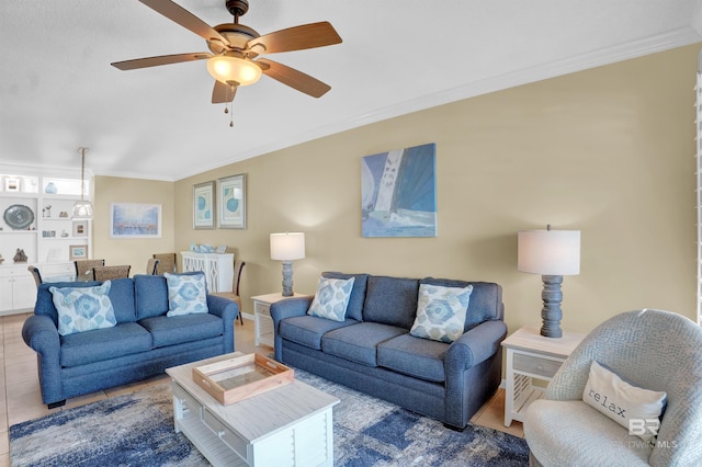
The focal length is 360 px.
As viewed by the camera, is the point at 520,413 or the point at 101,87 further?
the point at 101,87

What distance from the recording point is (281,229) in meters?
4.94

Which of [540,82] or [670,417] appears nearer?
[670,417]

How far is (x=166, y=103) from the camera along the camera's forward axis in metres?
3.33

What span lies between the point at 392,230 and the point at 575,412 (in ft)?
7.29

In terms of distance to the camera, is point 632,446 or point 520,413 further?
point 520,413

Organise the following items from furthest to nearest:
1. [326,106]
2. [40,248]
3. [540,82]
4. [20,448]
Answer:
[40,248], [326,106], [540,82], [20,448]

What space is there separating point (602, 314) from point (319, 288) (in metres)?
2.39

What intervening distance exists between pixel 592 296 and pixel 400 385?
1520 mm

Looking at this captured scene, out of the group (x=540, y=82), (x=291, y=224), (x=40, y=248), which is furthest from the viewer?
(x=40, y=248)

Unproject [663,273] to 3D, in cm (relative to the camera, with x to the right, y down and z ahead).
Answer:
(202, 26, 231)

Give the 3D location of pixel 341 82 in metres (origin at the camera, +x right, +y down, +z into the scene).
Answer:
(-0.08, -1.25, 2.97)

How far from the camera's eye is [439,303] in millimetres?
2824

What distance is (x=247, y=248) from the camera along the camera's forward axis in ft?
18.2

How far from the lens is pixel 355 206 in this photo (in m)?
4.00

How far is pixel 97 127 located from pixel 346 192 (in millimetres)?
2876

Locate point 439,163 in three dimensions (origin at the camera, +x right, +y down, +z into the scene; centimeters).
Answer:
(82, -65, 331)

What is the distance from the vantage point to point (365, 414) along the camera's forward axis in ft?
8.43

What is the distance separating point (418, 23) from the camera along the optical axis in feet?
6.99

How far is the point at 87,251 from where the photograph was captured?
662 centimetres

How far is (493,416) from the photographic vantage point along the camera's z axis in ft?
8.39

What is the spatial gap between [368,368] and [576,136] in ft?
7.66

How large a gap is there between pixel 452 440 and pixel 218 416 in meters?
1.44
